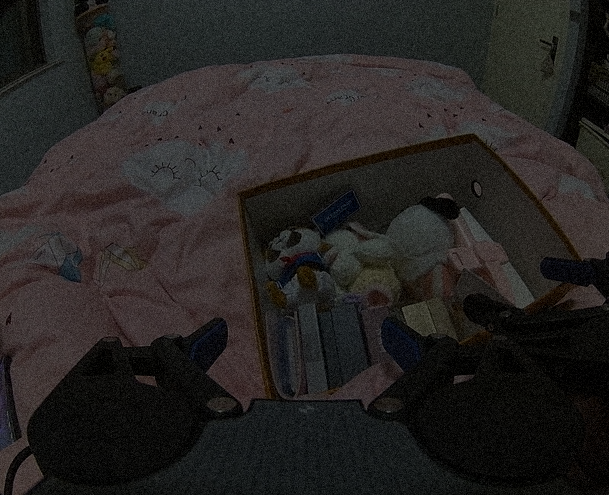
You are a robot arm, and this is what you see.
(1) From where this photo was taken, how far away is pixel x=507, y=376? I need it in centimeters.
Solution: ~6.1cm
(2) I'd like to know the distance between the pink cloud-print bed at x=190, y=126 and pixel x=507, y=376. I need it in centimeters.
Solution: ~72.8cm
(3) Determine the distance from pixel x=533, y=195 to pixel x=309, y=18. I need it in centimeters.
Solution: ~213.9cm
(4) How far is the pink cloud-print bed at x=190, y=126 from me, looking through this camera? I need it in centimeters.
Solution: ~60.4cm
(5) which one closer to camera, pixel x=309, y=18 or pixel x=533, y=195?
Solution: pixel x=533, y=195
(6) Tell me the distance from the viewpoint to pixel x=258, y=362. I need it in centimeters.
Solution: ~27.8cm
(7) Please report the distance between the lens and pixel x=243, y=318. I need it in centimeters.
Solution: ~30.8cm
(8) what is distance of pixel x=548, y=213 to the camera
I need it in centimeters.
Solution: ~20.7cm
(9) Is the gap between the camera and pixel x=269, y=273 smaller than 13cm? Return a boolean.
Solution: false
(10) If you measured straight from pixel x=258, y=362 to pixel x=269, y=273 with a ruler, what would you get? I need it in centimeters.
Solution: ~9.6cm
